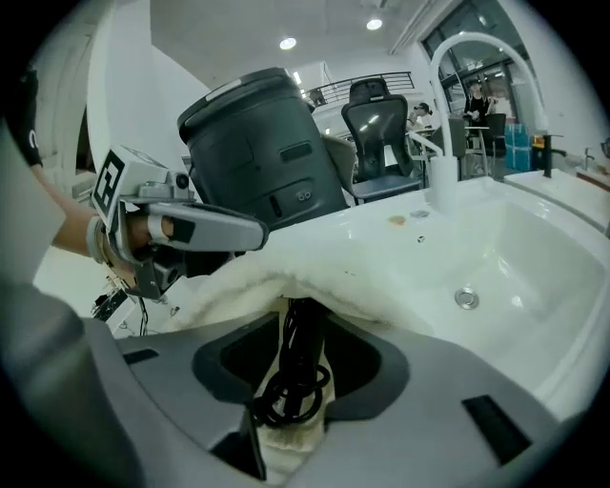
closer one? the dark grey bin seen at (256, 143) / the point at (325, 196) The dark grey bin seen at (256, 143).
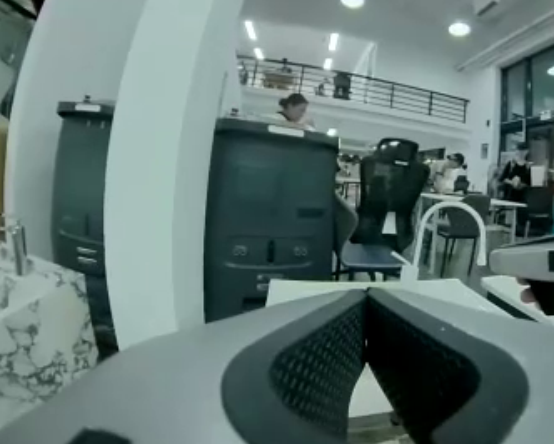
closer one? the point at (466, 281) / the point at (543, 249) The point at (543, 249).
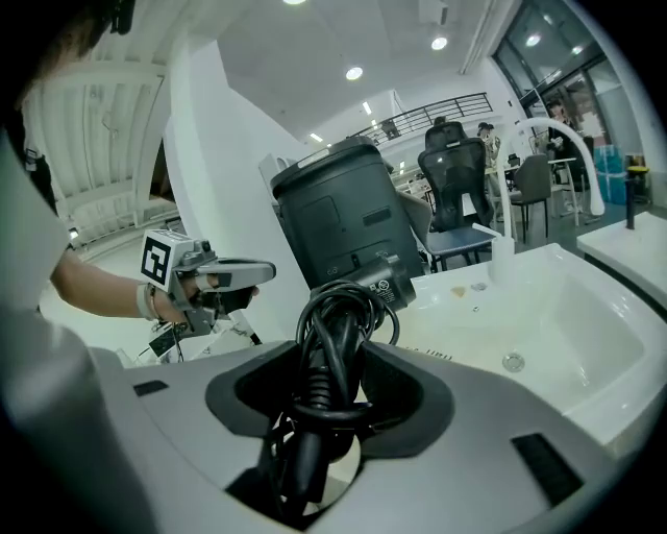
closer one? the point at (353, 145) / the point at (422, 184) The point at (353, 145).
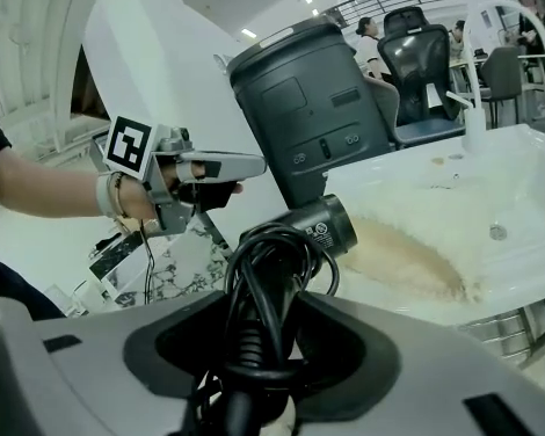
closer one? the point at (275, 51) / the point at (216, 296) The point at (216, 296).
